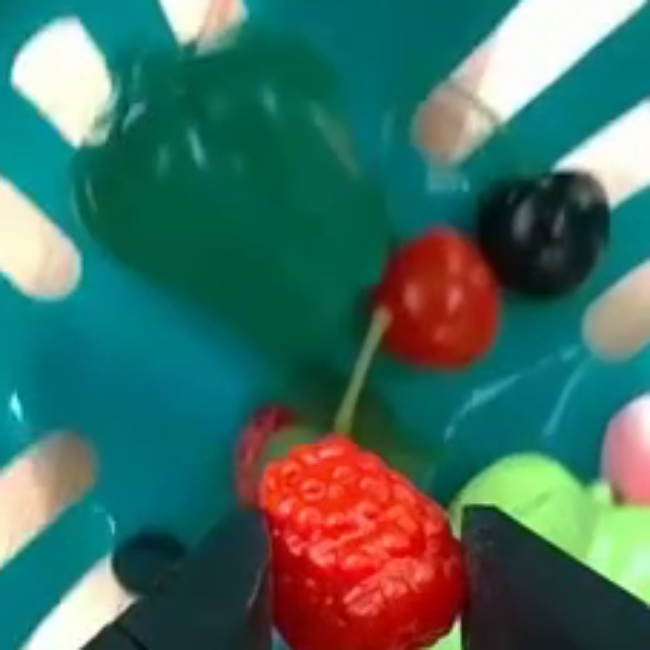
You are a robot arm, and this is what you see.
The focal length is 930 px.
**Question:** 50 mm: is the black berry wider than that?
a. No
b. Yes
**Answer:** a. No

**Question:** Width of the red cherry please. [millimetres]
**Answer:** 24 mm

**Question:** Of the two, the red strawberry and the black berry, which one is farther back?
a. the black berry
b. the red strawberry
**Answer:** a. the black berry

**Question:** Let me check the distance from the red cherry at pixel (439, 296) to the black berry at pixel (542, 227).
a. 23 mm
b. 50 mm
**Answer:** a. 23 mm

